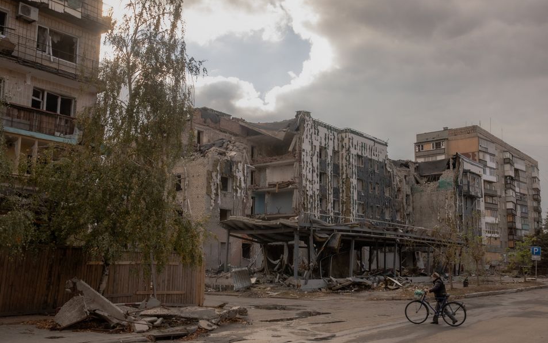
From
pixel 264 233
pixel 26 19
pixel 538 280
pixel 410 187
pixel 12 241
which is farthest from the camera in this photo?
pixel 410 187

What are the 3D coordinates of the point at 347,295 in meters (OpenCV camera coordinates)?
(4.26, 7.16, 29.22)

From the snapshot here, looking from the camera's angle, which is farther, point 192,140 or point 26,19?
point 26,19

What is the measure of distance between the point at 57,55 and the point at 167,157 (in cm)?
1293

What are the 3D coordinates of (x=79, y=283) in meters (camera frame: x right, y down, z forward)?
(-5.20, 3.01, 13.56)

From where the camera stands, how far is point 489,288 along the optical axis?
109 feet

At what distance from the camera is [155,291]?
17.3 metres

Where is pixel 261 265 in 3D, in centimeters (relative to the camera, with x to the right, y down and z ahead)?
(-97, 751, 4048)

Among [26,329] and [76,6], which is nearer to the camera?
[26,329]

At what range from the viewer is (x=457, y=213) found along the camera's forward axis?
6613 cm

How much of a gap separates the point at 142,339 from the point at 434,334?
7.08 m

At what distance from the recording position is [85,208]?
14.3 metres

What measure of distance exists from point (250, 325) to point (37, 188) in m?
7.78

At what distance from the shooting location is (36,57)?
23.2 m

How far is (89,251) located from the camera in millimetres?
15065

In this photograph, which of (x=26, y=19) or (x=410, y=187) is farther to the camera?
(x=410, y=187)

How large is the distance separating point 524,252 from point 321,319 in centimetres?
4130

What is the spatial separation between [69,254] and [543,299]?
23.0 m

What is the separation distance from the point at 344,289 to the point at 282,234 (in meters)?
5.28

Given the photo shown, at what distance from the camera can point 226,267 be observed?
115 feet

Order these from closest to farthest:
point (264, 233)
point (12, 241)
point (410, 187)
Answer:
1. point (12, 241)
2. point (264, 233)
3. point (410, 187)

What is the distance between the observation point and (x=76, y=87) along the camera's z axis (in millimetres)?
24857

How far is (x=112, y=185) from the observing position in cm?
1431
